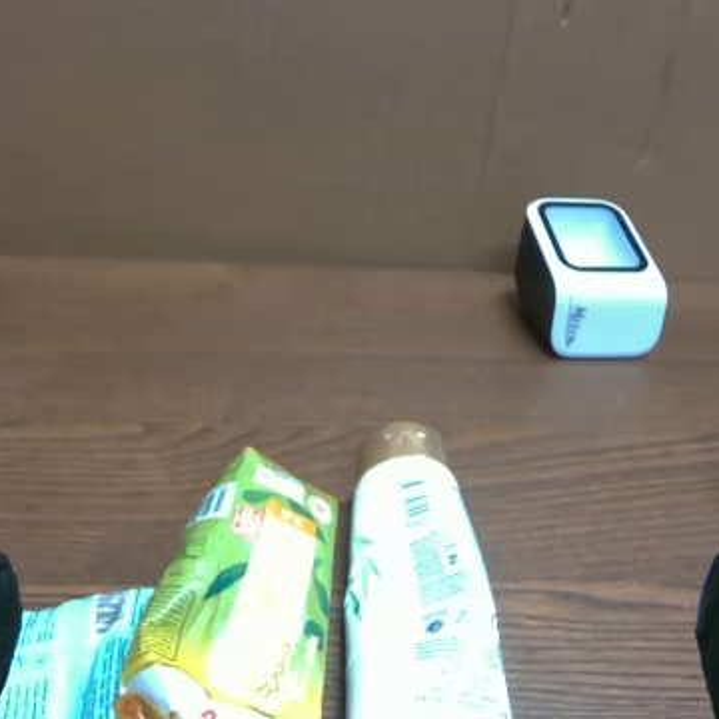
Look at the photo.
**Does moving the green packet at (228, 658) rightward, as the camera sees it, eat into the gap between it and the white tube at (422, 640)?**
yes

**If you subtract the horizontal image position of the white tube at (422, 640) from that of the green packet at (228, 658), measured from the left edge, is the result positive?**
no

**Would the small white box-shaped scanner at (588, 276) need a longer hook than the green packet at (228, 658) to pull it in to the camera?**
yes

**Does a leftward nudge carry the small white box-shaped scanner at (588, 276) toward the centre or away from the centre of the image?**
toward the centre

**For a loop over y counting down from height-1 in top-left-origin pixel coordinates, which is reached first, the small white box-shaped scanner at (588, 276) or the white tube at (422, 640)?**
the white tube

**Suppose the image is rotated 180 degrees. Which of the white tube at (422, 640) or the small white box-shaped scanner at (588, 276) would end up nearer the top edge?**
the white tube

